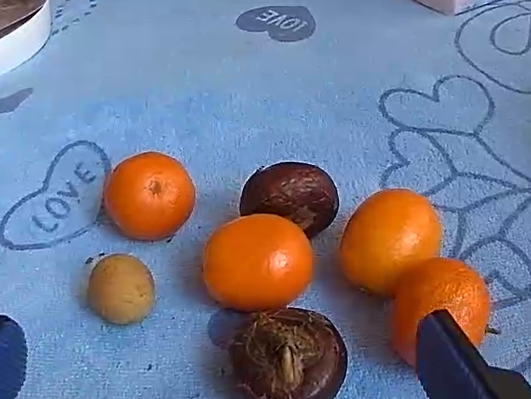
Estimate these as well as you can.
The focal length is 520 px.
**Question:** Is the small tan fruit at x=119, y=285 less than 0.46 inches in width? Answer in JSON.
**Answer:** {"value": false}

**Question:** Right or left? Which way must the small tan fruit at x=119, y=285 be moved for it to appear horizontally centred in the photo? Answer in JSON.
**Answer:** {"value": "right"}

